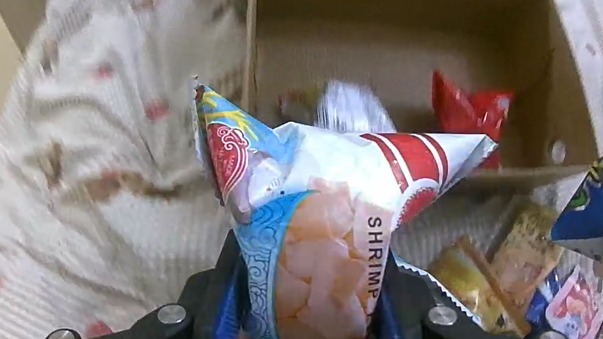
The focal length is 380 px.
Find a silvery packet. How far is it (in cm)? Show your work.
Pixel: (353, 107)
Edge pixels: (316, 102), (389, 116)
Span in the image = √((389 - 316)² + (116 - 102)²) = 74 px
Real span ≈ 5.5 cm
Depth = focal length × real span / span in the image = 380 × 5.5 / 74 = 28.2 cm
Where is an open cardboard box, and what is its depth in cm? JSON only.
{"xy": [402, 11], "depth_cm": 34.5}
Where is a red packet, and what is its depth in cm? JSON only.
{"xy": [472, 110], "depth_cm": 28.9}
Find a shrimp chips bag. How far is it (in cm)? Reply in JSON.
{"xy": [322, 220], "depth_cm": 8.9}
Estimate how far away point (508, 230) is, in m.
0.281
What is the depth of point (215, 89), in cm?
32.6
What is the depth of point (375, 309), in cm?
8.9
